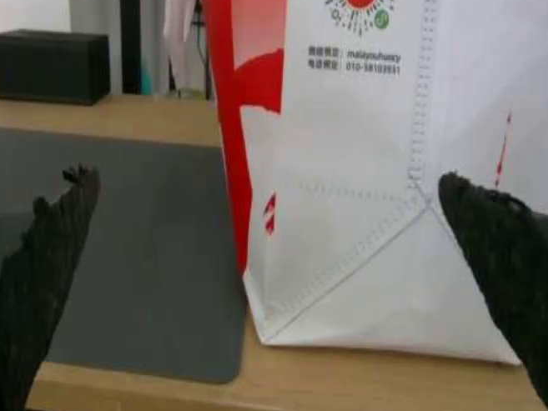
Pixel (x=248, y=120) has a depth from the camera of 28.2 cm.
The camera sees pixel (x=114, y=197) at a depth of 48.4 cm.
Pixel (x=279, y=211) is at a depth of 28.0 cm.
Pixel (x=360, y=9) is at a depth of 25.0 cm.
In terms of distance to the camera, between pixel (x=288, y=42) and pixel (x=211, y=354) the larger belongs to pixel (x=211, y=354).
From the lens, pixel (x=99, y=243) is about 40.5 cm away.
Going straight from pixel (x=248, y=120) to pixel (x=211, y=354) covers 13.1 cm.
